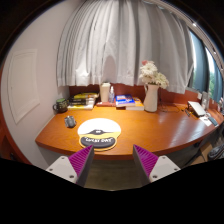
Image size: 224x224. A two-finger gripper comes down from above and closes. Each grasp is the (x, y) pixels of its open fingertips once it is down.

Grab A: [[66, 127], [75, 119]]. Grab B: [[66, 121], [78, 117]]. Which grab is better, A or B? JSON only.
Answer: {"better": "A", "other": "finger_hits_object"}

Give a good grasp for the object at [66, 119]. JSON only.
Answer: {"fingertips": [[64, 124], [76, 121]]}

